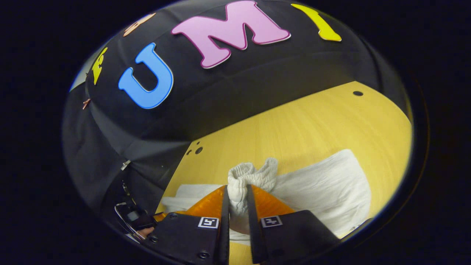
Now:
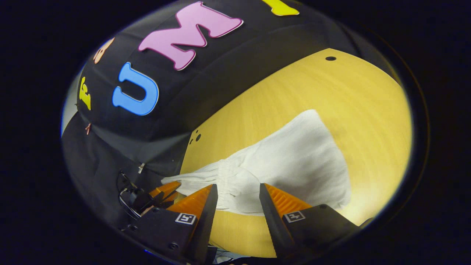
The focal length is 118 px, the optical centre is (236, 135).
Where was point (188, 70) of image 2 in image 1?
[215, 71]
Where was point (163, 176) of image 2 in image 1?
[147, 181]
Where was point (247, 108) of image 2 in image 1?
[269, 130]
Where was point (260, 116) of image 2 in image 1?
[286, 141]
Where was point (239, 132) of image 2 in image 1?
[257, 156]
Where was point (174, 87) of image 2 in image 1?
[192, 86]
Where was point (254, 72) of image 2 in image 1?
[281, 93]
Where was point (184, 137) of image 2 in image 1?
[180, 146]
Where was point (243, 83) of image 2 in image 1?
[267, 102]
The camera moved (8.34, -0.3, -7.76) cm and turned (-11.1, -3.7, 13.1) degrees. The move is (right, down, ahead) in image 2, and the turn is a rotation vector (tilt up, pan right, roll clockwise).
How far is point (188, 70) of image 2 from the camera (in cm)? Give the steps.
Match in image 1: (215, 71)
Lens distortion: too large to triangulate
Depth ≈ 42.1 cm
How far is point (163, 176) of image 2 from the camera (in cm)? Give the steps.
Match in image 1: (147, 181)
Lens distortion: too large to triangulate
Depth ≈ 85.5 cm
